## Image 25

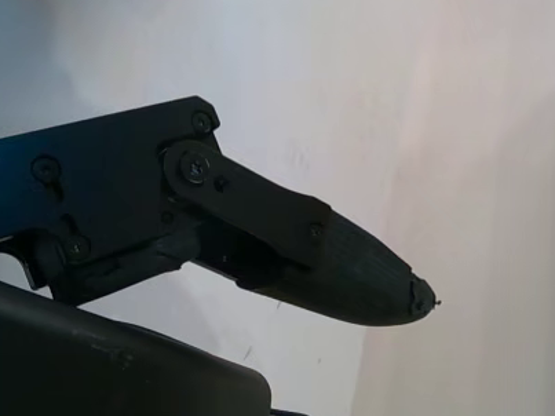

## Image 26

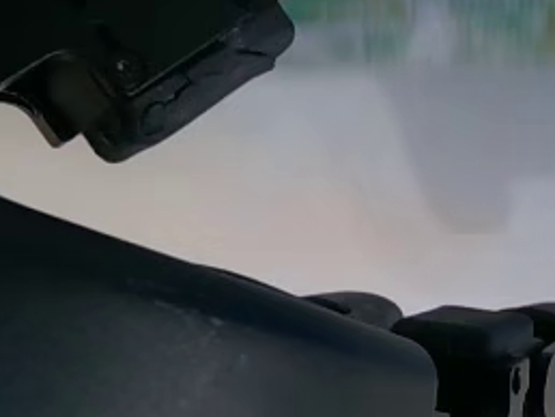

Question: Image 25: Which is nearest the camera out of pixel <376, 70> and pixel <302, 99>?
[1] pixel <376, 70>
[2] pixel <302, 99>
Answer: [2]

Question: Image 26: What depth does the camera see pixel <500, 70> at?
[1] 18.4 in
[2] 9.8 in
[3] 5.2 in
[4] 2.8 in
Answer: [2]

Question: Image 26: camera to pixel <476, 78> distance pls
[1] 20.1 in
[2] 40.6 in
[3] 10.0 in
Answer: [3]

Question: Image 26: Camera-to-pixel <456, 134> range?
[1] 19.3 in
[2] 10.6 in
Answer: [2]

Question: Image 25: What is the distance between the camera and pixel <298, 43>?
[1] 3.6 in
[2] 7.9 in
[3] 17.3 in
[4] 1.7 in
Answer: [3]

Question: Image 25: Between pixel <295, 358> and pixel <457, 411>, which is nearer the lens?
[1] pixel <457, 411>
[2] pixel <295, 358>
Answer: [2]

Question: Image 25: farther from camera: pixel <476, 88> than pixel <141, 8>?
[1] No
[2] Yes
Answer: [2]

